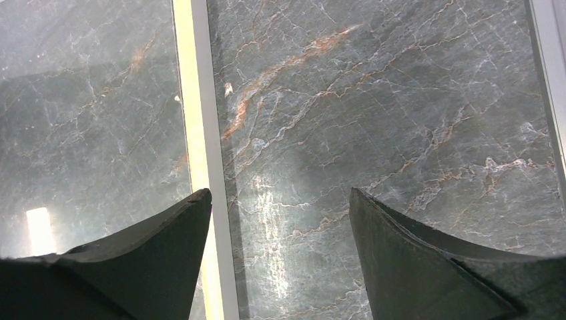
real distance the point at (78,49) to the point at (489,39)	333 mm.
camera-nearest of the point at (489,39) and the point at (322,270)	The point at (489,39).
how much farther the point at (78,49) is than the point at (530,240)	118 mm.
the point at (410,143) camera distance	175 mm.
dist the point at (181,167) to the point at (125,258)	175 mm.
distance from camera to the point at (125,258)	69 mm.
